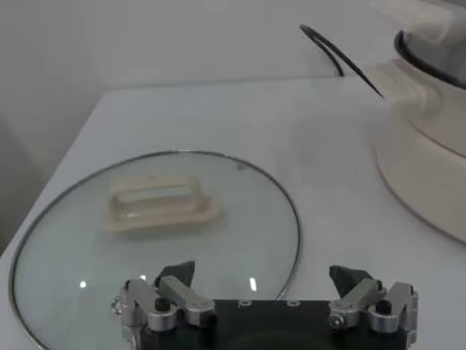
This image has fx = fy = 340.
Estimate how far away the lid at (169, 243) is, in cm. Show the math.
Physical span: about 28.0 cm
Opposite edges: (18, 320), (281, 188)
Span in pixels = sqrt((281 - 18)^2 + (320 - 188)^2) = 294 px
Depth = focal length * physical span / span in pixels = 340 * 28.0 / 294 = 32.4 cm
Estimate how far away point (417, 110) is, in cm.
29.6
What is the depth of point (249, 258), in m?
0.319
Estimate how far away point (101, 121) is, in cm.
54.1
